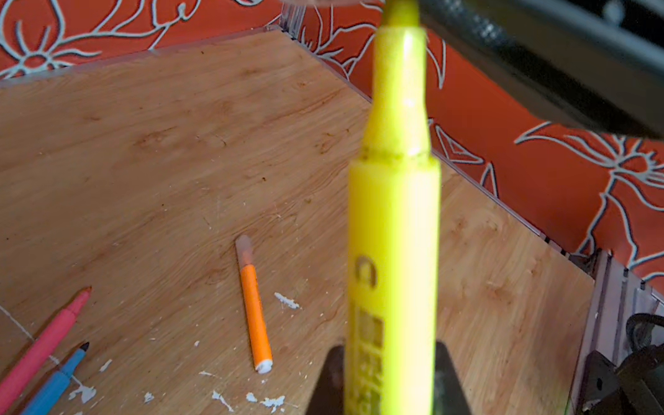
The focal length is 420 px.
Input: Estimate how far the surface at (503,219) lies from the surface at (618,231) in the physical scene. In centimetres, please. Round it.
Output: 20 cm
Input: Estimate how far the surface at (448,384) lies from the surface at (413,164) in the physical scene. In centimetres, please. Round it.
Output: 4 cm
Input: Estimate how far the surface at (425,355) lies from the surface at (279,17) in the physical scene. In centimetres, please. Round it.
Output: 89 cm
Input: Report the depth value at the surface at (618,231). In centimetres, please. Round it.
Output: 66 cm
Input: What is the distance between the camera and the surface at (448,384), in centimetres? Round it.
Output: 8 cm
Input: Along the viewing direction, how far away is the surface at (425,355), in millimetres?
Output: 70 mm
